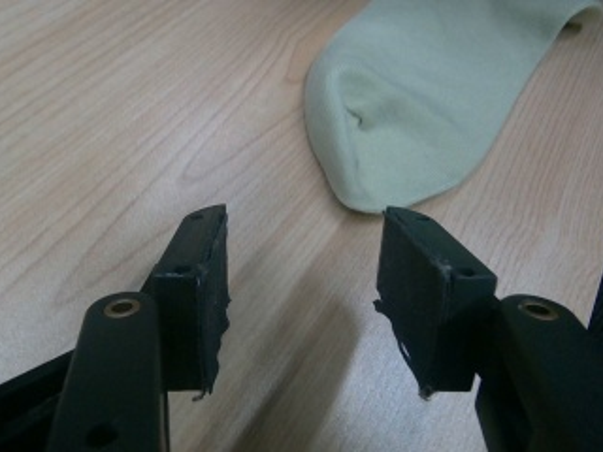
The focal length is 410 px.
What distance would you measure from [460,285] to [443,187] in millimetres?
79

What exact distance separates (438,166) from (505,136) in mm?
38

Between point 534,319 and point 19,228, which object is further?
point 19,228

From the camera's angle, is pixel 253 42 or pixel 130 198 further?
pixel 253 42

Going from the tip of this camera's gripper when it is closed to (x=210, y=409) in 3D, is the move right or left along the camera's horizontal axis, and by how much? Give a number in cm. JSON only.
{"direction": "left", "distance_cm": 2.2}

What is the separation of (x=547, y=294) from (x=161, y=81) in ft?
0.48

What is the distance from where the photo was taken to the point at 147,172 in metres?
0.12

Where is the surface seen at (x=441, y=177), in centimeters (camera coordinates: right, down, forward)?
(4.8, -1.7, 14.7)

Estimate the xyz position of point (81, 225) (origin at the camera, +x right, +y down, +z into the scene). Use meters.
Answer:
(-0.063, 0.000, 0.113)

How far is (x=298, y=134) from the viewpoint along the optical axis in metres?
0.14

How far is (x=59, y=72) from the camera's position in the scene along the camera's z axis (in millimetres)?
136

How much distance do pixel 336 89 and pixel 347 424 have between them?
0.10m

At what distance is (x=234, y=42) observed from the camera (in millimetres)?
161

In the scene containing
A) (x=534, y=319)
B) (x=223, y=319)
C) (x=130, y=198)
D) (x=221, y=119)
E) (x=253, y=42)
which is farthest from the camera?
(x=253, y=42)

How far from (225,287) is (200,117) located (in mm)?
69

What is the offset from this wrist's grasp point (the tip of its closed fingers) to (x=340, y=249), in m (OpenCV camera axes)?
(0.011, 0.000, 0.012)

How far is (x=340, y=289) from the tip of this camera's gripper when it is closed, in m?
0.02

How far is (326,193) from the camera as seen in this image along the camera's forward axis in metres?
0.14

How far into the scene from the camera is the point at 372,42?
0.17 meters

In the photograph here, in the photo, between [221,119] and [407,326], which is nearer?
[407,326]

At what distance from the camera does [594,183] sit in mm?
162

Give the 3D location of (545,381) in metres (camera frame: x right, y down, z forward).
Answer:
(0.032, 0.020, 0.055)

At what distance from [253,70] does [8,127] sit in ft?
0.28

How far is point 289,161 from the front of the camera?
5.44 inches

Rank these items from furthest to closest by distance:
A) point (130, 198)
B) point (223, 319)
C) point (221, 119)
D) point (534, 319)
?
point (221, 119) → point (130, 198) → point (223, 319) → point (534, 319)

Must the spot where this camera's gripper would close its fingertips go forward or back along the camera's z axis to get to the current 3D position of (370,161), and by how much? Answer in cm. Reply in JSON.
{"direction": "forward", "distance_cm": 2.9}

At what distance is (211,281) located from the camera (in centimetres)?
7.8
